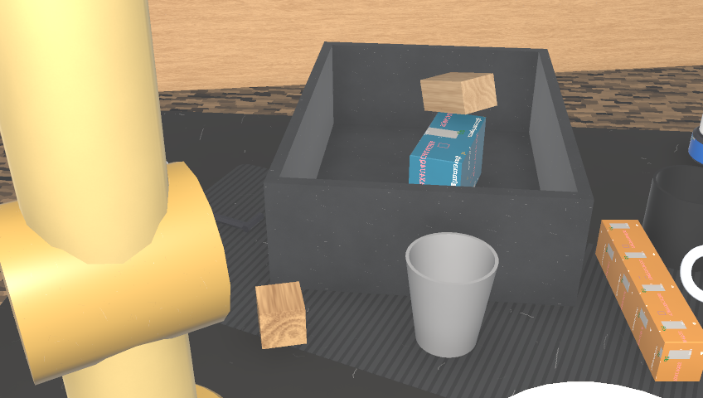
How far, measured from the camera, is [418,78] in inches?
41.92

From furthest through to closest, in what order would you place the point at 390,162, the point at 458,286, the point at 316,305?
the point at 390,162
the point at 316,305
the point at 458,286

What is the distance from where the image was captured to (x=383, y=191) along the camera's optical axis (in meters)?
0.71

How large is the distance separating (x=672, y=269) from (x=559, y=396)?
261 millimetres

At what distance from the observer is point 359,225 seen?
73.5cm

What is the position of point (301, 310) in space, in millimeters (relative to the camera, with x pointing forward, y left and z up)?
(690, 44, -99)

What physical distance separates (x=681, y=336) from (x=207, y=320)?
0.40 meters

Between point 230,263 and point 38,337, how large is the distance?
0.40 metres

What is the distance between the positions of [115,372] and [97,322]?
55mm

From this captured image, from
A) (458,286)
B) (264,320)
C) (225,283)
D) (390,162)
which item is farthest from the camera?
(390,162)

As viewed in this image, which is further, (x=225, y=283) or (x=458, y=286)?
(x=458, y=286)

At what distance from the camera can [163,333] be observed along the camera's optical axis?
46.8cm

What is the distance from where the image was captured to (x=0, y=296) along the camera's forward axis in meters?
2.03

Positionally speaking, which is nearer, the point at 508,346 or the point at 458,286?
the point at 458,286

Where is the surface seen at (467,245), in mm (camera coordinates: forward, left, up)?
(702, -104, -42)

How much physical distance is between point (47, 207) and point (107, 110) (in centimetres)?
6.7

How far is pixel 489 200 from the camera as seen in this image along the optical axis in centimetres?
70.6

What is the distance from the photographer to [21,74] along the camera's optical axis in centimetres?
36.6

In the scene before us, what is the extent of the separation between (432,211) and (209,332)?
0.23m

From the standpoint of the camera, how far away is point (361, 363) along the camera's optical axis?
686 millimetres

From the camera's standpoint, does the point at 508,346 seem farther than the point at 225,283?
Yes

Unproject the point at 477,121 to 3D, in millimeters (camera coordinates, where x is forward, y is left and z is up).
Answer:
(930, -150, 93)

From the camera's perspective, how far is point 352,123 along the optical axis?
111.0 cm
